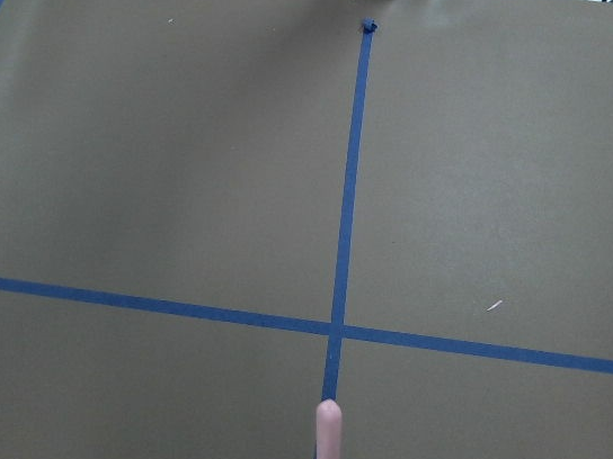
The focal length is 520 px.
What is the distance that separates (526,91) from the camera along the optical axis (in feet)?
1.663

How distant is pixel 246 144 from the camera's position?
0.478m

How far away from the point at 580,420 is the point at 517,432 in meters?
0.047

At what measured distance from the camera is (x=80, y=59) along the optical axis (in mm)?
526

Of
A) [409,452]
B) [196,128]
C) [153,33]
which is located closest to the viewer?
[409,452]

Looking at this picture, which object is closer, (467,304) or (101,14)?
(467,304)

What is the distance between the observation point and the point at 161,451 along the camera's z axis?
356 mm

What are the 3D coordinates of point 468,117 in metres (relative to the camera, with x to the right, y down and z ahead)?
(0.152, -0.105, 0.492)

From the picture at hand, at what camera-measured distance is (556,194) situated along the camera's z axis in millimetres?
453

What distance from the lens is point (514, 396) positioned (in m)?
0.373

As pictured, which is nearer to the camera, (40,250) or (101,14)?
(40,250)

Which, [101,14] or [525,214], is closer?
[525,214]

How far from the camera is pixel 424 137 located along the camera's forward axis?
0.481 metres

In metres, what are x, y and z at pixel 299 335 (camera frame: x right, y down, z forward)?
(-0.006, 0.081, 0.394)

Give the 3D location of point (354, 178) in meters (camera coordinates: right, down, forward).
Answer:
(0.042, -0.045, 0.460)

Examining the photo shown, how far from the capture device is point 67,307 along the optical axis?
1.324 ft

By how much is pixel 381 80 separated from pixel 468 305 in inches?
9.36

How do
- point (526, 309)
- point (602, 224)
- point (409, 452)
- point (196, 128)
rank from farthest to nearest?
point (196, 128)
point (602, 224)
point (526, 309)
point (409, 452)

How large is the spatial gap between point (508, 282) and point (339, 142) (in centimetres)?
19.0

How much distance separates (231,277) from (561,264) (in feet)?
0.874

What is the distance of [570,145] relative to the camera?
477mm

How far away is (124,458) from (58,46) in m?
0.410

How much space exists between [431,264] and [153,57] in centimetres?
34.2
